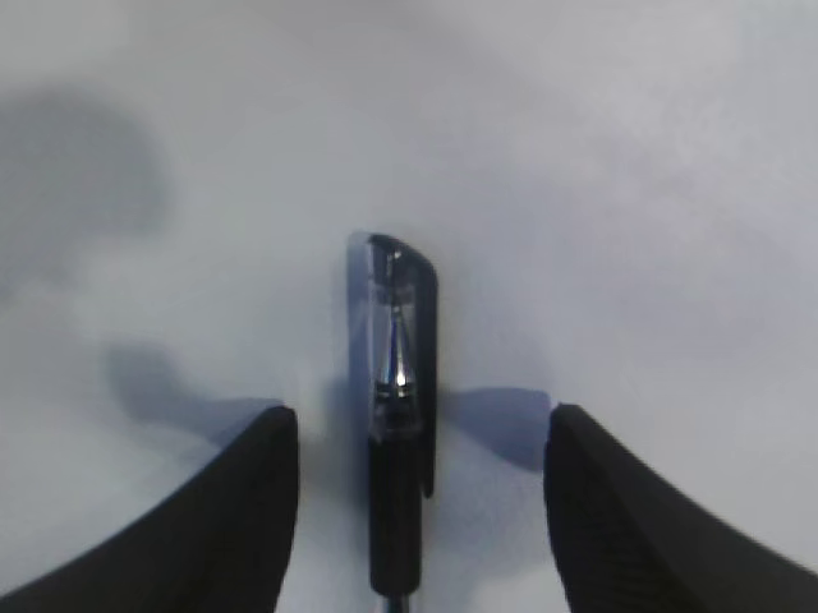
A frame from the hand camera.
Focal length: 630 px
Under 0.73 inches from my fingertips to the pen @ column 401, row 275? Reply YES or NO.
NO.

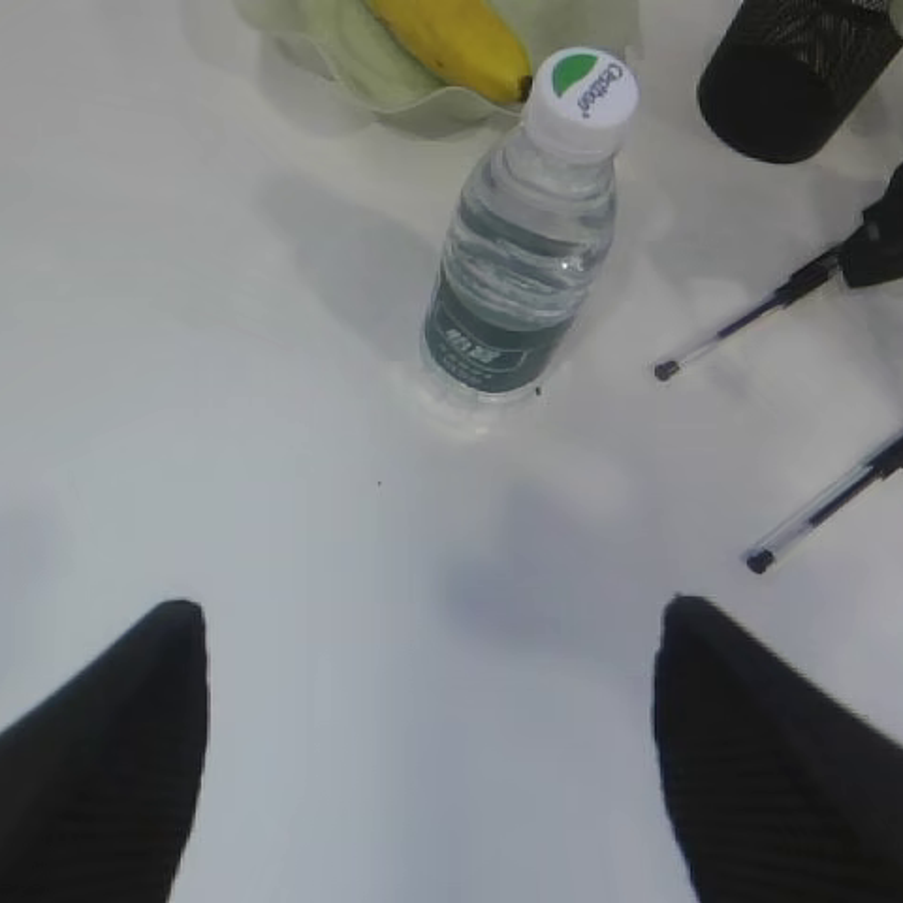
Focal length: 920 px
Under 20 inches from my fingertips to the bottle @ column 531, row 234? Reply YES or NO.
YES.

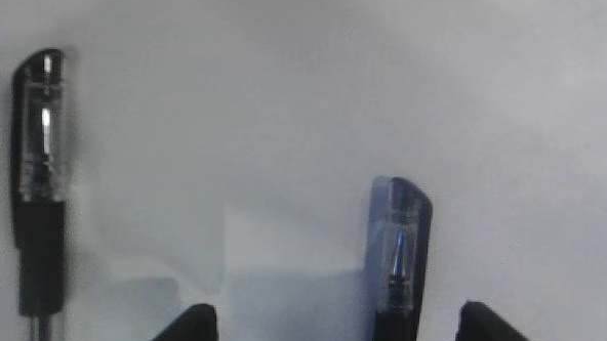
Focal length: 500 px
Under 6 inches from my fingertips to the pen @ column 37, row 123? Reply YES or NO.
YES.

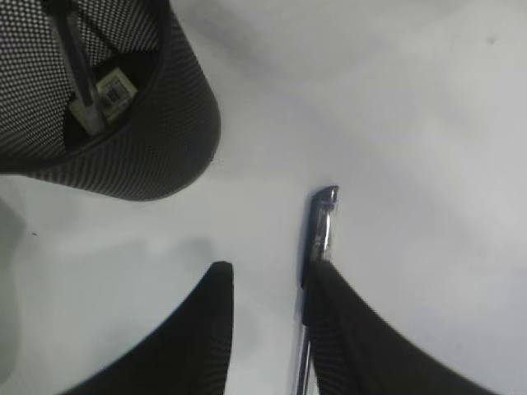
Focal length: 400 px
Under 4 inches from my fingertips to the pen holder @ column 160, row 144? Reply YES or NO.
YES.

